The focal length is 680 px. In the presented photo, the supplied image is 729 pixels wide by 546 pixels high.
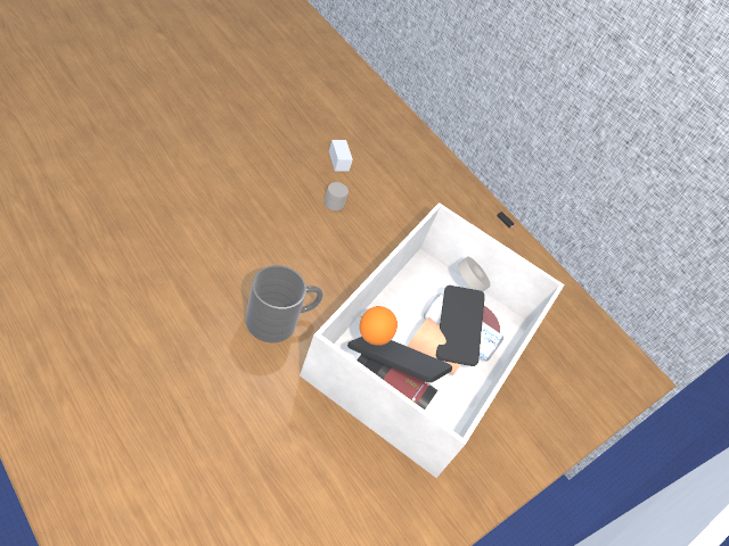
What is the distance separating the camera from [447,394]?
3.655ft

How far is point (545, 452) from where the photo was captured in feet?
3.596

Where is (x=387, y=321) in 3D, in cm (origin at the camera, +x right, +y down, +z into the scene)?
(3.5, 7.3, 103.1)

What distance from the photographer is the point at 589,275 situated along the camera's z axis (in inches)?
63.62

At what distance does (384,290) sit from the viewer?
121.5 centimetres

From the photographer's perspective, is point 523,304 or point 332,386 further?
point 523,304

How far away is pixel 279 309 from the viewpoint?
1.024m

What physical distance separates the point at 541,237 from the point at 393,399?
87.3 centimetres

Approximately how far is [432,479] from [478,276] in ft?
1.143

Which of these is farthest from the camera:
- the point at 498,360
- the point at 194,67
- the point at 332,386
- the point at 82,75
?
the point at 194,67

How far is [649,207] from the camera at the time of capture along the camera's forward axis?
1427 millimetres

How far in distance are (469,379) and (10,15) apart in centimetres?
119.6

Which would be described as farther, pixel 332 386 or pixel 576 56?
pixel 576 56

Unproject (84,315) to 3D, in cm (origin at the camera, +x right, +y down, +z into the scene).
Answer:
(-42.7, 6.5, 104.3)

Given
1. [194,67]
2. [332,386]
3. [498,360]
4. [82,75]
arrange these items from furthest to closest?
[194,67] → [82,75] → [498,360] → [332,386]

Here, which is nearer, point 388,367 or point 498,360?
point 388,367

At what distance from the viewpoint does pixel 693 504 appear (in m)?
0.930

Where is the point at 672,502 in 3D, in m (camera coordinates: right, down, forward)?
(0.496, 0.369, 1.100)

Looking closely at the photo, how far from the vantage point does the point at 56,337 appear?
1.010m

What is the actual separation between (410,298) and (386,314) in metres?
0.190

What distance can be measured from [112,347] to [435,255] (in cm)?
59.5

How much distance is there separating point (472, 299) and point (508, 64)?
70.8 centimetres

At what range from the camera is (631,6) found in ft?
4.299
